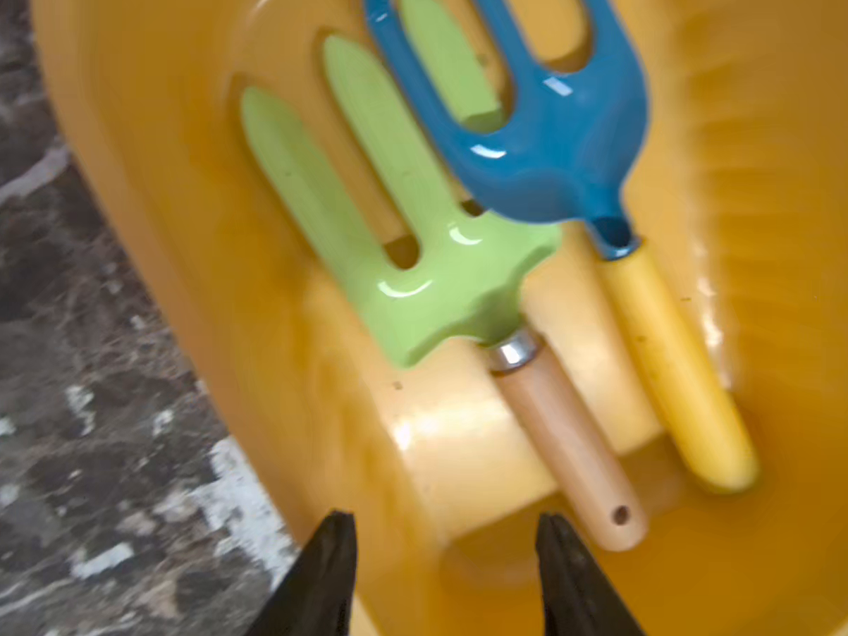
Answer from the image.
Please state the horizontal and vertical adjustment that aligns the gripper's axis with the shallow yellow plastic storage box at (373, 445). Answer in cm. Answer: Move 2.3cm to the left and 2.8cm down.
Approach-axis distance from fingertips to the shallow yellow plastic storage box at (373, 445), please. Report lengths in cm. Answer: The shallow yellow plastic storage box at (373, 445): 5.1cm.
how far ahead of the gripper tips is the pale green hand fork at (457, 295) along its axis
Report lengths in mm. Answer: About 70mm, forward only.
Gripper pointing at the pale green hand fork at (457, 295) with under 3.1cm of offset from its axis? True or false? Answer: True
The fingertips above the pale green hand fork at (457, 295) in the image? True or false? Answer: False.
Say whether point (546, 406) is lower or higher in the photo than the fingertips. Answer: In the photo, point (546, 406) appears higher than the fingertips.
